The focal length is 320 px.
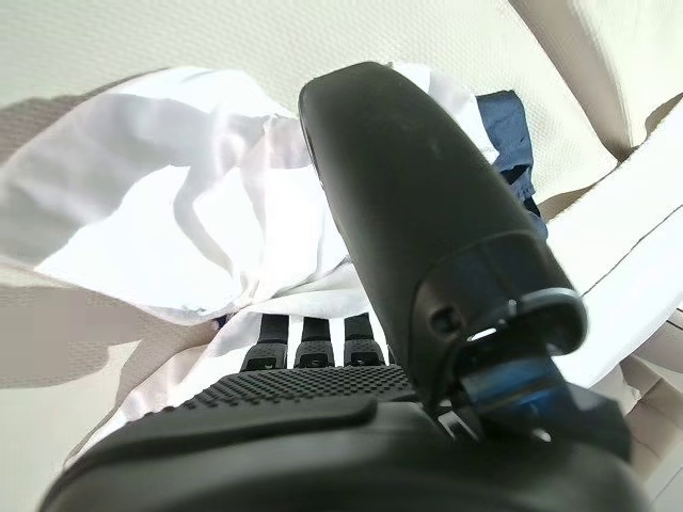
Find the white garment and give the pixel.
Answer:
[138,214]

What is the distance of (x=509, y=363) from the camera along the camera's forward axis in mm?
52

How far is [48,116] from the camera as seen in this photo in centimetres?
18.5

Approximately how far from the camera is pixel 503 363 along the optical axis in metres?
0.05

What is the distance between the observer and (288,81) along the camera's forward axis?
0.22m

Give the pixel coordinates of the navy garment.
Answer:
[503,127]
